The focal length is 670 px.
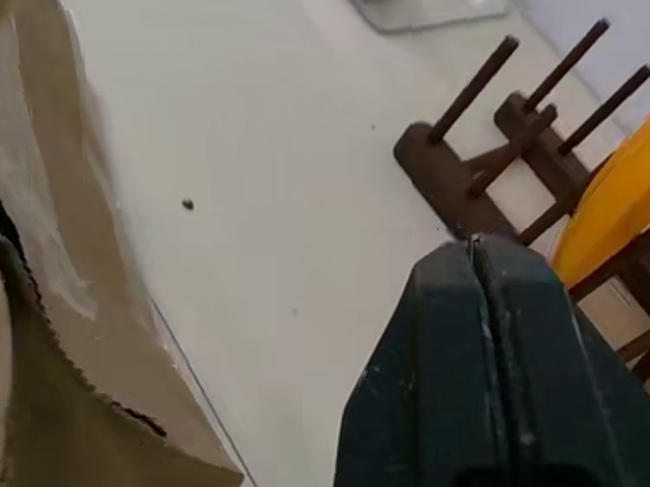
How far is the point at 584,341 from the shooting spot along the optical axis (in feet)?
0.220

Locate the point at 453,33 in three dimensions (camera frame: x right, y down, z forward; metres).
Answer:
(0.091, -0.148, 0.457)

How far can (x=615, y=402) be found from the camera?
62 millimetres

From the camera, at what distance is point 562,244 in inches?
11.24

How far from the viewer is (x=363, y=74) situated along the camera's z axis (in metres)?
0.391

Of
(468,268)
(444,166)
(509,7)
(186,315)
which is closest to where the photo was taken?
(468,268)

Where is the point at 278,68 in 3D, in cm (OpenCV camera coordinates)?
(-2.4, -9.4, 36.2)

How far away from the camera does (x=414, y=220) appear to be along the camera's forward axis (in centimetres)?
34.5

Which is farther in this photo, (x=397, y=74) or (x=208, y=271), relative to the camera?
(x=397, y=74)

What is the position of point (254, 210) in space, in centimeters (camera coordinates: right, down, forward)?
(-3.0, -1.5, 30.5)

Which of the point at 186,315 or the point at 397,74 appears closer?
the point at 186,315

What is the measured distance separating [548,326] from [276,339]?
0.213 metres

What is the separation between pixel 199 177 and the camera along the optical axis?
303mm

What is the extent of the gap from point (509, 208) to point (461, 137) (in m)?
0.053

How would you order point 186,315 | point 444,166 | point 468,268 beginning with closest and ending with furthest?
point 468,268, point 186,315, point 444,166

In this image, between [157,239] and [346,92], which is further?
[346,92]

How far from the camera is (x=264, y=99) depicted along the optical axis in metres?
0.345

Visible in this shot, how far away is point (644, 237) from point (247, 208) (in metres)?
0.167

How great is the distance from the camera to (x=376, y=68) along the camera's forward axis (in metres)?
0.399

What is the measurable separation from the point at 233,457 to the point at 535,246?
0.682ft

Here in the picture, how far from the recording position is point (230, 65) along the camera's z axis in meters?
0.348

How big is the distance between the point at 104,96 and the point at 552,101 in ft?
1.015

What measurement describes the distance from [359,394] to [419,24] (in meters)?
0.408
